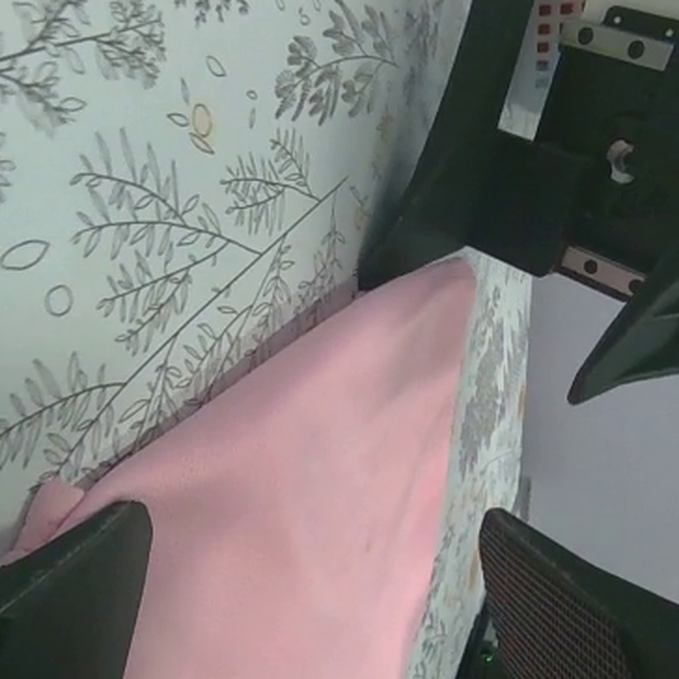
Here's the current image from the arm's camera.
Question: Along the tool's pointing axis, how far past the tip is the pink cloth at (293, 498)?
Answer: The fingertips would come level with the pink cloth at (293, 498) after a forward move of 1.2 in.

